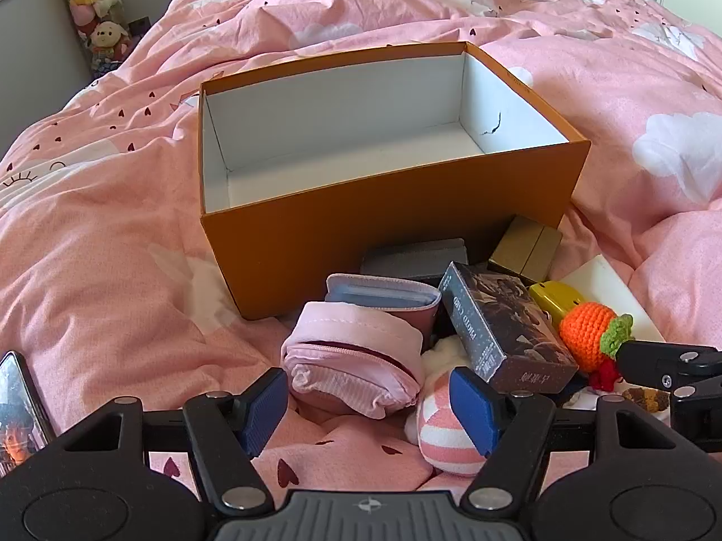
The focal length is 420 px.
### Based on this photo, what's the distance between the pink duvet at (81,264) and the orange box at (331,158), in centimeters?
29.6 centimeters

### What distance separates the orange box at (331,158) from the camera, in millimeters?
460 millimeters

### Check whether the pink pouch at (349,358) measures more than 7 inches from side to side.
no

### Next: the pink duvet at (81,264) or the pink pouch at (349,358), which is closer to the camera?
the pink pouch

